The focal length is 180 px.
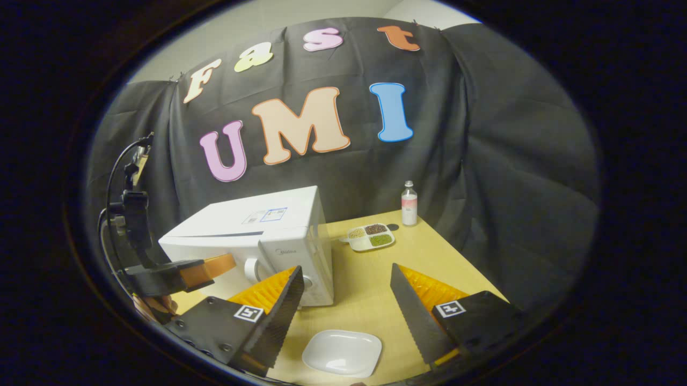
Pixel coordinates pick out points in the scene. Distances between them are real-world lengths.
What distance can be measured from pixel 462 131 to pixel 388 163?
0.43 m

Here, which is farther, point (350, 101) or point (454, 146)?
point (454, 146)

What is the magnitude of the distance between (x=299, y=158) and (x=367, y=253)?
48.1cm

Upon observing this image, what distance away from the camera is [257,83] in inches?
20.32

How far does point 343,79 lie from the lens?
0.53 m

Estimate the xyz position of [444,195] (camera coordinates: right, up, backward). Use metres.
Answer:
(0.514, 0.014, -0.765)

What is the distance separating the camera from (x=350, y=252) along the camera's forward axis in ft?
1.80

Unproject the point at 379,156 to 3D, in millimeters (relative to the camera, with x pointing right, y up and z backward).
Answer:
(146, 190, -673)

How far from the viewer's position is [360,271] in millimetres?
452

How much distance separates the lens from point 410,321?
0.08 m

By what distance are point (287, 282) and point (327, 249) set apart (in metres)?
0.33

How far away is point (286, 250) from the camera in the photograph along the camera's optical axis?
25.1 centimetres

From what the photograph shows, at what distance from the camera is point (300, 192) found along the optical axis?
466 millimetres

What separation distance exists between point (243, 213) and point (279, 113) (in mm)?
477

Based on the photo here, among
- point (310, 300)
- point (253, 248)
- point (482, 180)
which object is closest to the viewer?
point (253, 248)

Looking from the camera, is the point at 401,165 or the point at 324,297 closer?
the point at 324,297

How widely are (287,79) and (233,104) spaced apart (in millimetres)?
279

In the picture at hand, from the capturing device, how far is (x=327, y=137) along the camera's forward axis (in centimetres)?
63.0

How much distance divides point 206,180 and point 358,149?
0.78 m

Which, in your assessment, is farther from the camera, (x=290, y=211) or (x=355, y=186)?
(x=355, y=186)

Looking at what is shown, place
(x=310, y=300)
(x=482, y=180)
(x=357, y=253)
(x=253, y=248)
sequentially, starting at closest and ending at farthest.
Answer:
(x=253, y=248)
(x=310, y=300)
(x=357, y=253)
(x=482, y=180)

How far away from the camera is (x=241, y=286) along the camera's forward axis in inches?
11.02

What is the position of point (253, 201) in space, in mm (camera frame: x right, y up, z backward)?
(-262, -11, -452)
